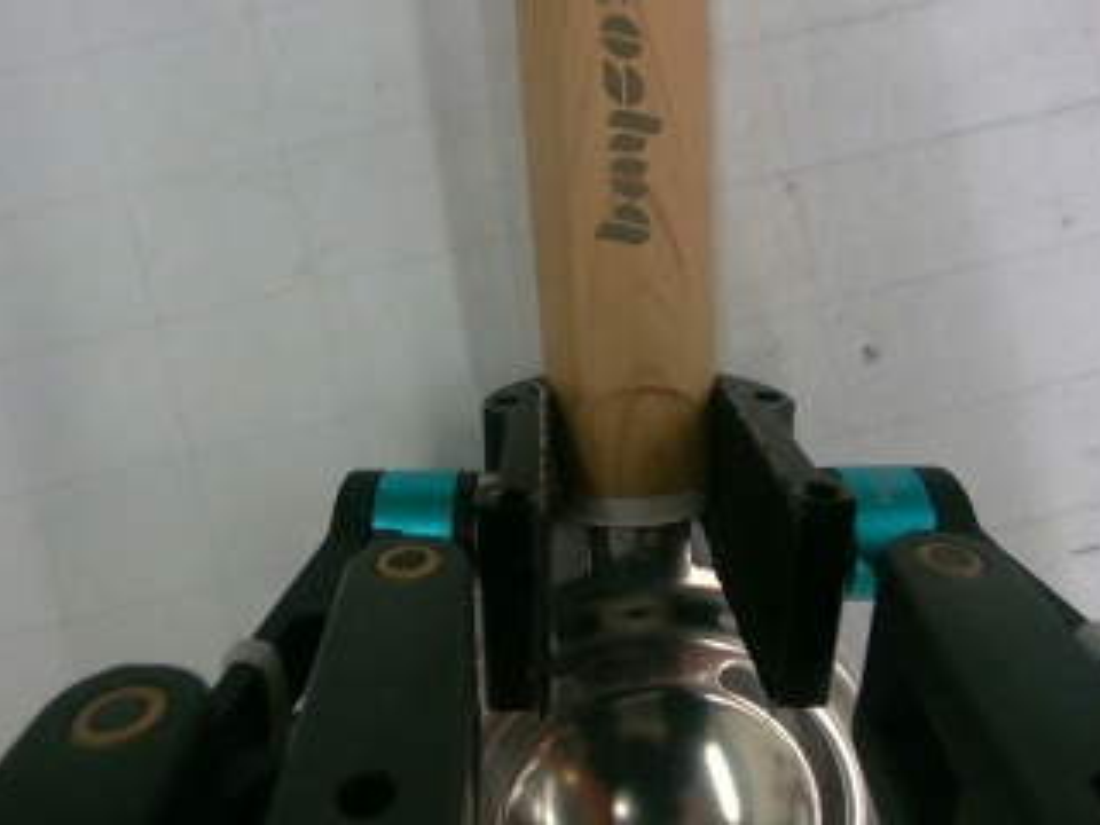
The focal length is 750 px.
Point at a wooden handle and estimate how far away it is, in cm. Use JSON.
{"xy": [617, 53], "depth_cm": 7.8}
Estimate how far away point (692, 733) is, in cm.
8.7
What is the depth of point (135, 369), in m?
0.11
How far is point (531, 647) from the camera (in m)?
0.07
